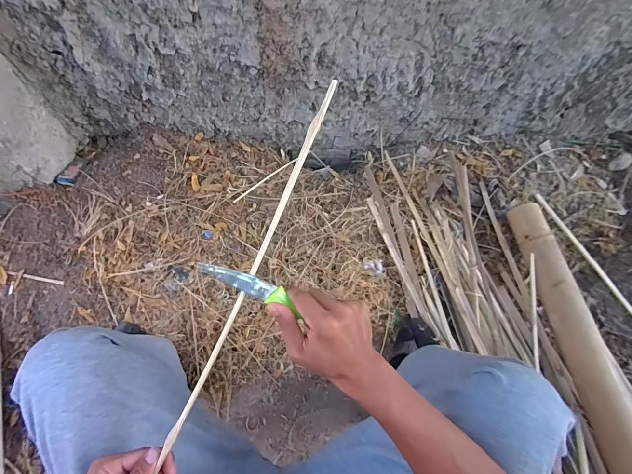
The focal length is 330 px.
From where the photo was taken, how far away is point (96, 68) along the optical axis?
79.5cm

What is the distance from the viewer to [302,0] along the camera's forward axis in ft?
2.293

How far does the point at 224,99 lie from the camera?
36.08 inches

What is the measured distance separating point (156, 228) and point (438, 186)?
32.40 inches

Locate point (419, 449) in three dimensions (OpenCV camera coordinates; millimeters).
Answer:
(104, 218, 347)

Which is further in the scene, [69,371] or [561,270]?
[561,270]

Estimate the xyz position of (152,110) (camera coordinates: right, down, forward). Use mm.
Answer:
(-487, -375, 931)

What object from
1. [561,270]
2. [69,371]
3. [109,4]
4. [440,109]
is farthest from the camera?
[440,109]

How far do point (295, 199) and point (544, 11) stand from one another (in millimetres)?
716

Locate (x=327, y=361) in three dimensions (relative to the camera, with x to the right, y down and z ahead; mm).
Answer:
(11, 131, 347)

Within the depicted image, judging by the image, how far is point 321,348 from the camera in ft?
1.120

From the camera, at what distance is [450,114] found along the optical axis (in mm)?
1015

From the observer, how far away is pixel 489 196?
3.322 ft

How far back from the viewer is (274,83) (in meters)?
0.875

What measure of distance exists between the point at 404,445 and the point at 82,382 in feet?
1.222

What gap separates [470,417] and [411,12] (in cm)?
79.0

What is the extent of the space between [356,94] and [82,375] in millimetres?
878

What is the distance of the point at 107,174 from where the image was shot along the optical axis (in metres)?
0.926

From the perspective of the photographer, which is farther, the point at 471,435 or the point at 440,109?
the point at 440,109

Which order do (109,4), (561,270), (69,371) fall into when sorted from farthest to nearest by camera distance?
(561,270) > (109,4) > (69,371)

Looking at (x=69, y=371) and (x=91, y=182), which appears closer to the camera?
(x=69, y=371)

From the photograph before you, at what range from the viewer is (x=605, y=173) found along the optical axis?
3.594ft

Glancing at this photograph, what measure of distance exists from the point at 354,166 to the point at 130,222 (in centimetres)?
74.9
